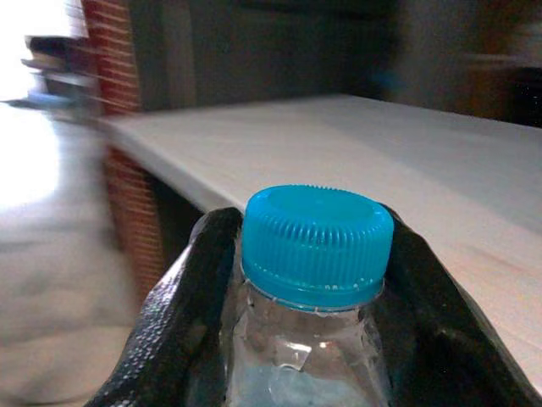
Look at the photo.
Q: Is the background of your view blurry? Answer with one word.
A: Yes
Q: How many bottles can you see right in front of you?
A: There is one bottle right in front of me.
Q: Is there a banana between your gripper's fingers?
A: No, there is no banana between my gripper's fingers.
Q: Is the point at 380,171 at less than 1 m from the camera?
A: yes
Q: depth from camera for the blue cap at 318,239
A: 0.061 m
Q: Which is the far one, the point at 73,378 or the point at 398,267?
A: the point at 73,378
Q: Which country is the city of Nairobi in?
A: Kenya
